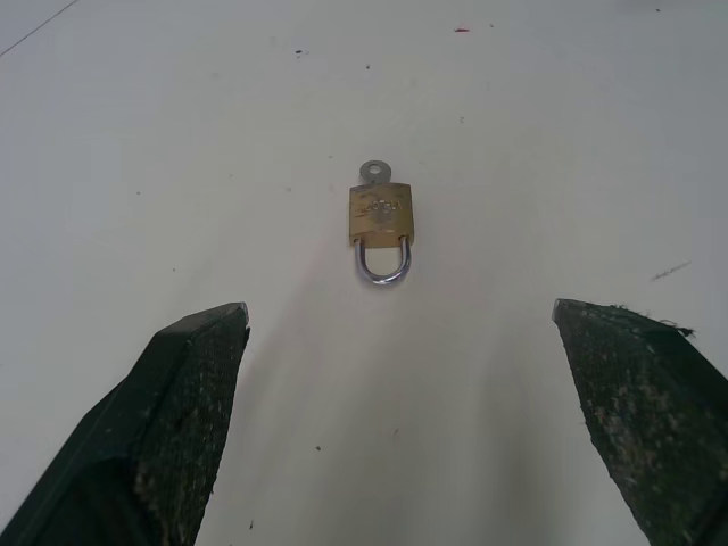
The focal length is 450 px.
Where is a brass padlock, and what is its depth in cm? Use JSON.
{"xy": [380, 204], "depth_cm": 16.6}
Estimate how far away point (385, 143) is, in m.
0.188
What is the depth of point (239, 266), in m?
0.167
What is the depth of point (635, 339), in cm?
7.3
